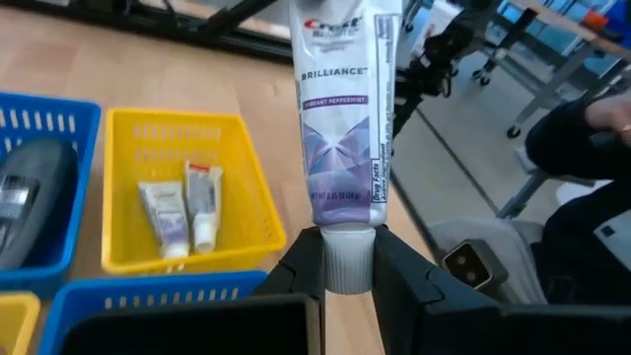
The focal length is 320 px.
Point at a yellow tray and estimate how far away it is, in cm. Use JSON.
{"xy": [154, 138], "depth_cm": 28.8}
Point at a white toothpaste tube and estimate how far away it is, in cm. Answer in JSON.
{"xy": [161, 193], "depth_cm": 27.2}
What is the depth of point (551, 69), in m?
3.344
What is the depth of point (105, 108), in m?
0.336
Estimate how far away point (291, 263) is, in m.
0.077
